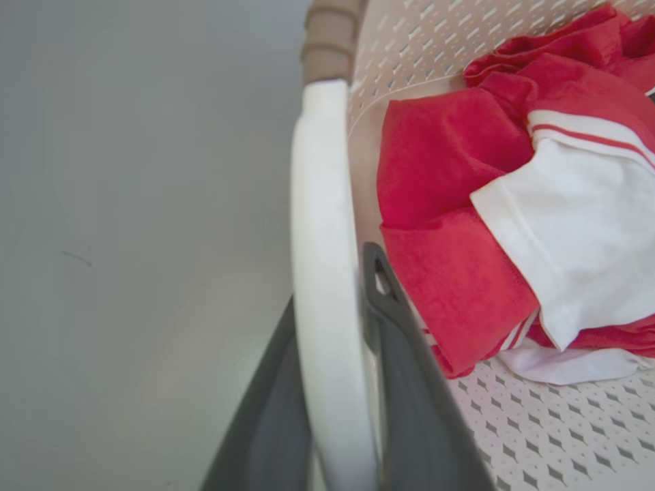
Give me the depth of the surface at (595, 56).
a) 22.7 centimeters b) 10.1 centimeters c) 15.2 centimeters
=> c
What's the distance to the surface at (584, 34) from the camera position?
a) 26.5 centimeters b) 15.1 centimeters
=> b
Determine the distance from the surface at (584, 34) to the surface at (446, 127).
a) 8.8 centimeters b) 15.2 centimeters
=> a
